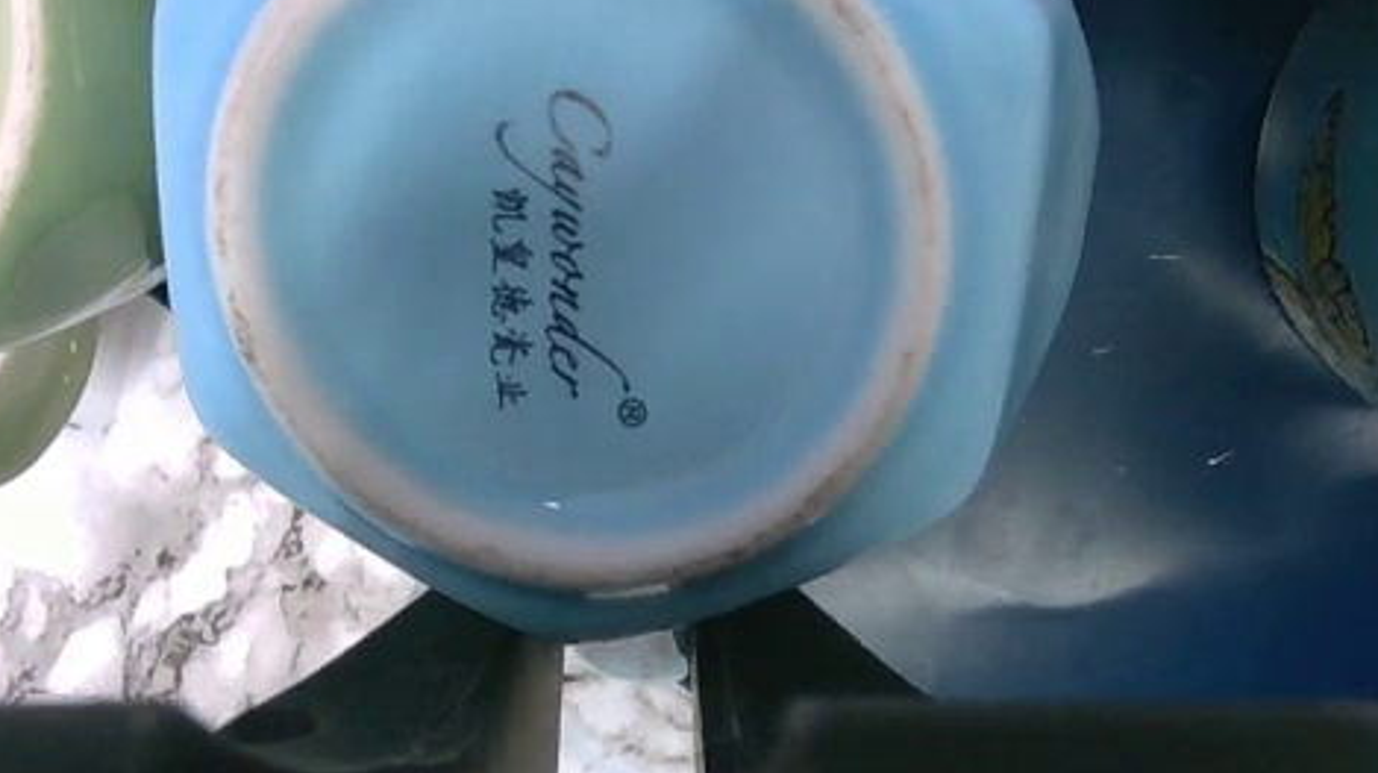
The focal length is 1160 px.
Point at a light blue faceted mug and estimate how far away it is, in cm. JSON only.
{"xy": [630, 101], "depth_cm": 7.1}
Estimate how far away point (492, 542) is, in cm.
8.0
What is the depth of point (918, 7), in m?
0.069
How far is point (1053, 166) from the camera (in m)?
0.075
